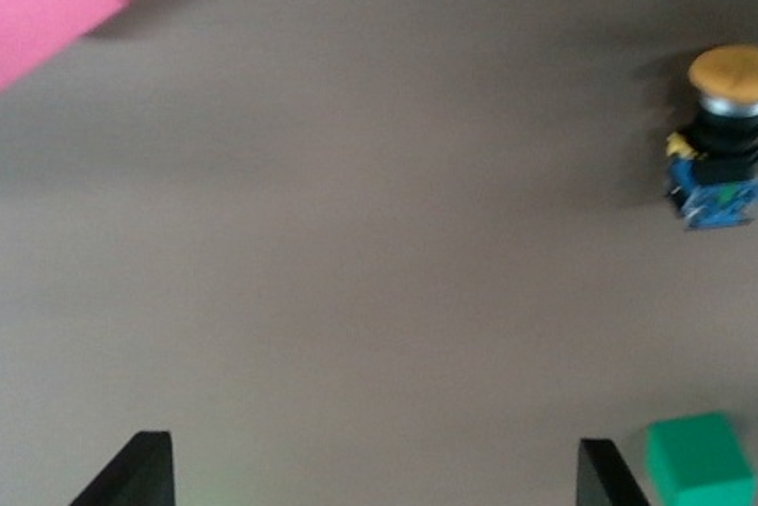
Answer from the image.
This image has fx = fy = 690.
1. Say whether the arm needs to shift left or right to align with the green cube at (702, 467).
right
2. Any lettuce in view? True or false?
false
